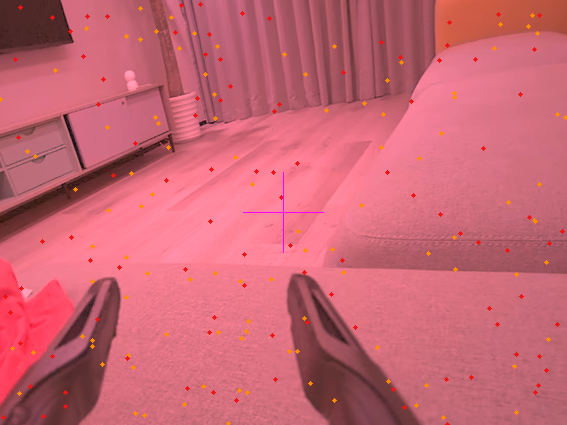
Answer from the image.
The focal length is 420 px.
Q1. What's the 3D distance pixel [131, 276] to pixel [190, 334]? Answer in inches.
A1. 6.4

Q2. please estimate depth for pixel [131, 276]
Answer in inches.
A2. 17.6

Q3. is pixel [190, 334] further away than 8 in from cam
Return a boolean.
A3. true

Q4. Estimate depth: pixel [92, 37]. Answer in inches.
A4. 109.3

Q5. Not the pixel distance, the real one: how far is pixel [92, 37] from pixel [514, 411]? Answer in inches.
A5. 125.5

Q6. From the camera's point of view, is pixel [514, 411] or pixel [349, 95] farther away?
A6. pixel [349, 95]

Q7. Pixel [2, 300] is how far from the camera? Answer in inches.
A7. 13.2

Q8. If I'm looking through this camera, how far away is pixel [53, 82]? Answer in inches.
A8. 96.7

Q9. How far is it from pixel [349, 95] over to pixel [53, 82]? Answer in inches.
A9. 87.0

